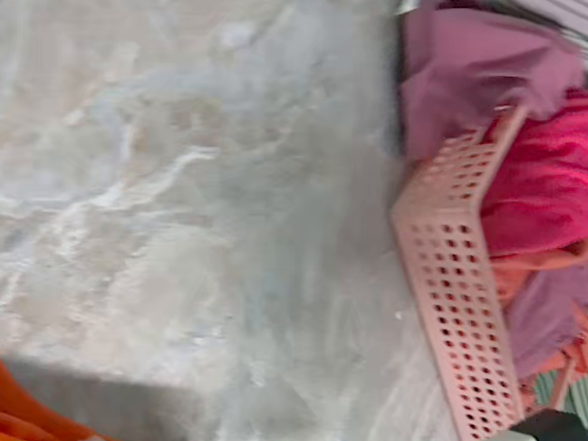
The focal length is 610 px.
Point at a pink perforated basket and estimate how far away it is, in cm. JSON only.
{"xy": [435, 215], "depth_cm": 49.3}
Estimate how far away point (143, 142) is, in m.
0.322
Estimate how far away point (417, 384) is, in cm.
57.6
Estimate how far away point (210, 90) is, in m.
0.357
